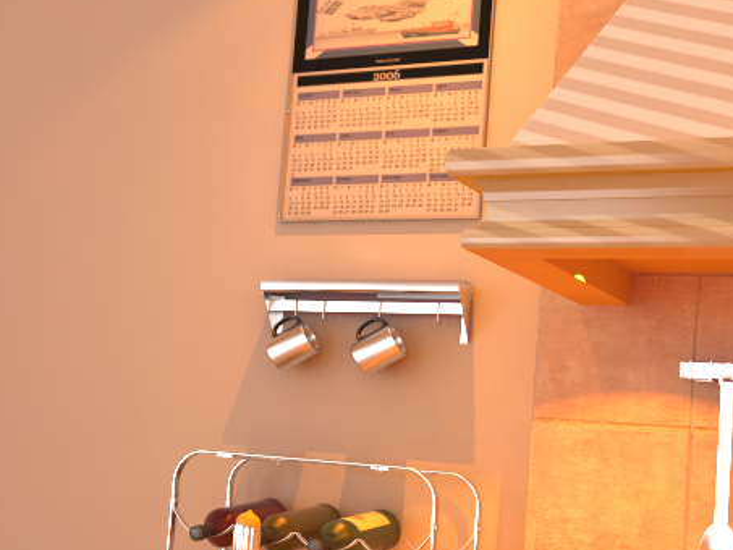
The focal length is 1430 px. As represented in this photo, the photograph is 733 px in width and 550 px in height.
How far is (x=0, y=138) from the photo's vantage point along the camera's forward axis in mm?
3192

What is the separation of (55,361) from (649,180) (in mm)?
1578

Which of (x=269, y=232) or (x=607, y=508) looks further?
(x=269, y=232)

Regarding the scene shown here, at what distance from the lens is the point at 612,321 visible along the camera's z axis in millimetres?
2386

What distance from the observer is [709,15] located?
78.6 inches

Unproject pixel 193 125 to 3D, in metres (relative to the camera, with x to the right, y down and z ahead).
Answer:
(-0.36, -0.31, 2.98)

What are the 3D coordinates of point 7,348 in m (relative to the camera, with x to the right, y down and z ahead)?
(-0.79, 0.16, 3.09)

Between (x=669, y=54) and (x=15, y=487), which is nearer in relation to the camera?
(x=669, y=54)

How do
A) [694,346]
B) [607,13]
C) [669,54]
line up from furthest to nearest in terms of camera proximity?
[607,13] > [694,346] > [669,54]

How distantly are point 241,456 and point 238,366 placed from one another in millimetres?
331

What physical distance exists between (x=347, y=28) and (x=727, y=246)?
49.0 inches

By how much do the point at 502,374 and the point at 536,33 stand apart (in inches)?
24.7

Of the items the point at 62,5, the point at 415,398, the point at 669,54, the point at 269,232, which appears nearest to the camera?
the point at 669,54

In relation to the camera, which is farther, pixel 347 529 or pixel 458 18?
pixel 458 18

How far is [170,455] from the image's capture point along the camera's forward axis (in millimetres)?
2870

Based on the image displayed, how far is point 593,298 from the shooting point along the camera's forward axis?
232 cm

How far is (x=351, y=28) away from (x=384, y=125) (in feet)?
0.71

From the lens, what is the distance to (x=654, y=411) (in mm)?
2334

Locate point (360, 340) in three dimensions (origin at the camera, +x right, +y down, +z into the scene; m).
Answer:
(-0.01, 0.12, 2.65)

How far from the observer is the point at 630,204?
187 cm

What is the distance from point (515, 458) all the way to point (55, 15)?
145 cm

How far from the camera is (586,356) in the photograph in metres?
2.39

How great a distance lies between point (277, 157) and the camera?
2878mm
